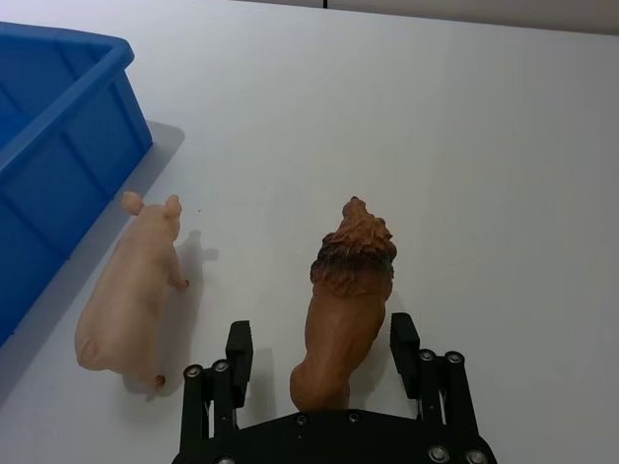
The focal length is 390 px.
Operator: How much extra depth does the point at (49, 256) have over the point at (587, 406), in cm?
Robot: 4.2 cm
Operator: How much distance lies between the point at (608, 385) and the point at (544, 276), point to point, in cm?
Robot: 5.7 cm
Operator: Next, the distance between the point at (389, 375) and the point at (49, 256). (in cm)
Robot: 19.0 cm
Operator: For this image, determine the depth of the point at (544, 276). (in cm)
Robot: 20.7 cm
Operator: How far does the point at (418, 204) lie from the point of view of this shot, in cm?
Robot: 24.0 cm
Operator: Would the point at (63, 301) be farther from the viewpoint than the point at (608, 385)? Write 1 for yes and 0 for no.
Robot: 1
